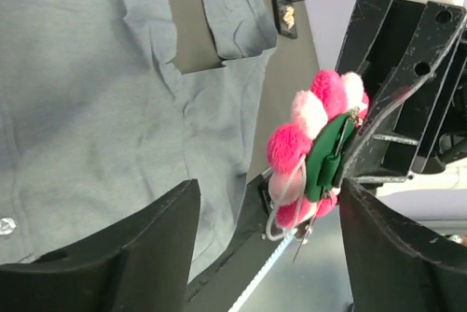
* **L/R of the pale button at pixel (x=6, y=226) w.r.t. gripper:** left
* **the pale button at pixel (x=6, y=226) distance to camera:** 250 mm
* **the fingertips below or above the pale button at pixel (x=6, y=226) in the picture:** above
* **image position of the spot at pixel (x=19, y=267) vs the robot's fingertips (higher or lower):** lower
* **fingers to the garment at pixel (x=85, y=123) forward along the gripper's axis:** 114 mm
